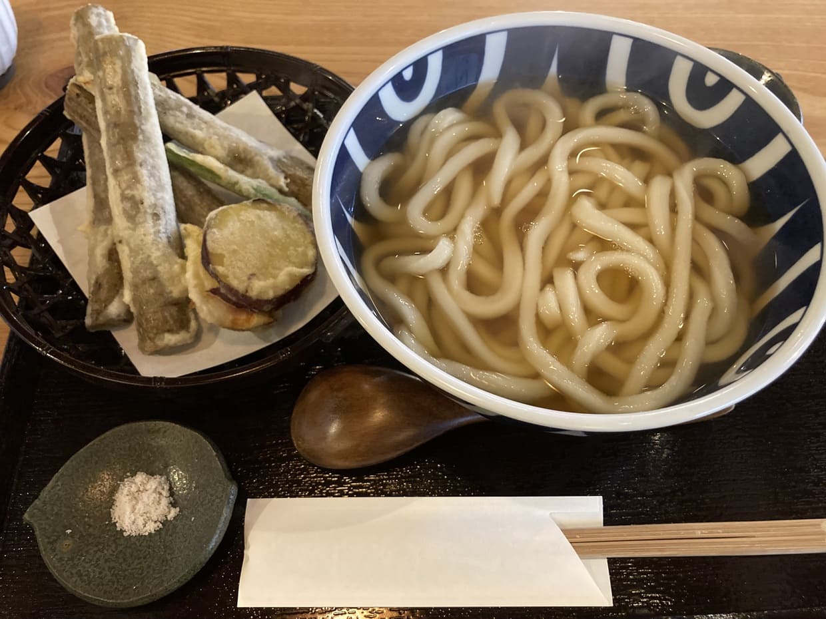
> gripper aperture needed for the green ceramic dish (centimeters)?
7.8
> how long is the burdock tempura stick located at (140, 195) actually, not in the image
Report lengths in centimeters.
13.5
> How wide is the burdock tempura stick located at (140, 195), so I know how far to open the claw (centimeters)?
2.6
> Measure the width of the wooden spoon located at (376, 415) from the image. Report lengths in centimeters.
3.7
